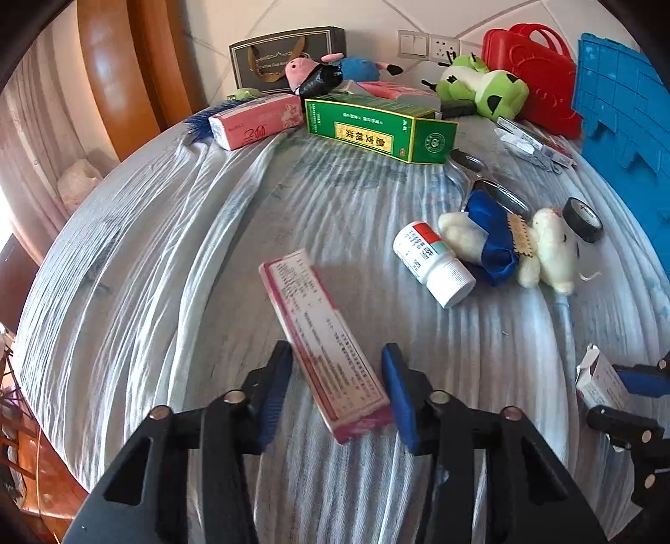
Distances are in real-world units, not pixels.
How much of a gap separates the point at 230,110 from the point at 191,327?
0.31m

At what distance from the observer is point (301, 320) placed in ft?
0.41

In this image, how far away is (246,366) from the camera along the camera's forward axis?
0.13 metres

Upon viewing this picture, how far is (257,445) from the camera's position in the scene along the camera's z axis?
0.210 ft

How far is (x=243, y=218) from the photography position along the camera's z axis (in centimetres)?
19.8

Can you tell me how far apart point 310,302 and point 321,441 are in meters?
0.07

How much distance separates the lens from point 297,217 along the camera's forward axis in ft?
0.64

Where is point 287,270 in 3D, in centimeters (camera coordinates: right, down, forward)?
(-2.6, -0.7, 14.3)

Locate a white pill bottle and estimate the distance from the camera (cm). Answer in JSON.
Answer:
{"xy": [434, 264], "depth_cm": 13.1}

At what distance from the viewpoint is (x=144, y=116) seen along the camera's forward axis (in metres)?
0.53

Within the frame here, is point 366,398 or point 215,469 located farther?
point 366,398

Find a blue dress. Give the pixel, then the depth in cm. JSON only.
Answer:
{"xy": [497, 240], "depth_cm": 12.6}

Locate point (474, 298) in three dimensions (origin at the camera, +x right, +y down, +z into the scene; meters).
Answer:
(0.086, 0.010, 0.140)

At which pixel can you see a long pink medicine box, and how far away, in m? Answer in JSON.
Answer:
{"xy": [322, 343], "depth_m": 0.119}

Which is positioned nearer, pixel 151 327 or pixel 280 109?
pixel 151 327

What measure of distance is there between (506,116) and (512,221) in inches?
15.22

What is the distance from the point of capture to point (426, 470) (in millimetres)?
88

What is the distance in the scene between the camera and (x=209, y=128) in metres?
0.34

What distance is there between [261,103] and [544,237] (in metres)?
0.35

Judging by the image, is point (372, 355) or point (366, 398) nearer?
point (366, 398)
